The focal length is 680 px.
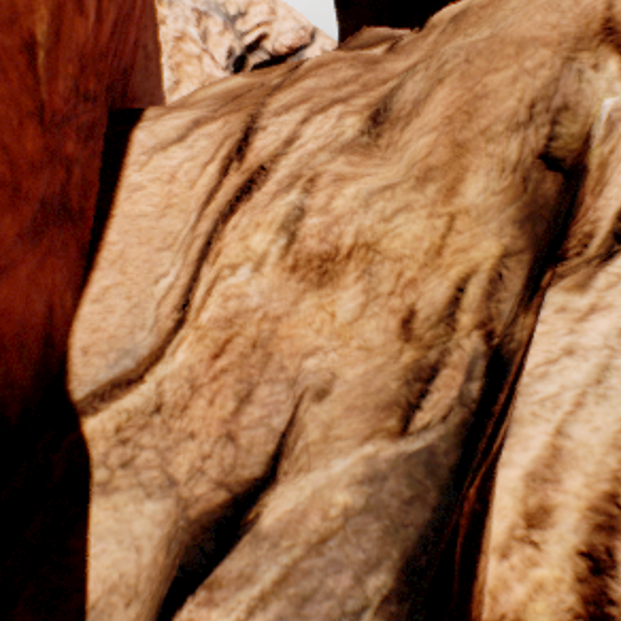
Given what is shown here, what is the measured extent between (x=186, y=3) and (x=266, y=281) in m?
35.4

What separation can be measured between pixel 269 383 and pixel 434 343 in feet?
3.91

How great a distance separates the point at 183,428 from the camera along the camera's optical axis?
4.96 meters

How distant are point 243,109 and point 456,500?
386cm

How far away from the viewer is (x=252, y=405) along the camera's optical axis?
4852 millimetres

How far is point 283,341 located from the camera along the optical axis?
16.3 feet

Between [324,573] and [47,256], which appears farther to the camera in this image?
[47,256]

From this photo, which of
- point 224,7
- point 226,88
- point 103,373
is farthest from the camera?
point 224,7

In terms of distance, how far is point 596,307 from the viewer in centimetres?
300

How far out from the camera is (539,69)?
4.59 metres

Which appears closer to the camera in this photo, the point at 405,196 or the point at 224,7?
the point at 405,196

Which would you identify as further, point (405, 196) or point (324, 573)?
point (405, 196)

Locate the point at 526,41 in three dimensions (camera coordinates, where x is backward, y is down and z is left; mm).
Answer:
(-4655, -1966, -1580)

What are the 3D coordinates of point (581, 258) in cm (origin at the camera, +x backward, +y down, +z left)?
(-359, -29, -145)

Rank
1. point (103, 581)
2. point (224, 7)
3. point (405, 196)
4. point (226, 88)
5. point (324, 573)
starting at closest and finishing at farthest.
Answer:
point (324, 573) → point (103, 581) → point (405, 196) → point (226, 88) → point (224, 7)

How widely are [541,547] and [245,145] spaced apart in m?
4.16

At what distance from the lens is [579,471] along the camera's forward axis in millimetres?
2492

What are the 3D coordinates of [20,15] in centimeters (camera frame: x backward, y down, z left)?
(-367, -166, 164)

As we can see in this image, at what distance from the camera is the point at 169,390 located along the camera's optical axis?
509cm

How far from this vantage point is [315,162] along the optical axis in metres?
5.19

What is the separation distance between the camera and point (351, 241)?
15.9 ft

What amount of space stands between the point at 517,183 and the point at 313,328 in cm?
175

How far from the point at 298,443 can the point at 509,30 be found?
11.2 ft
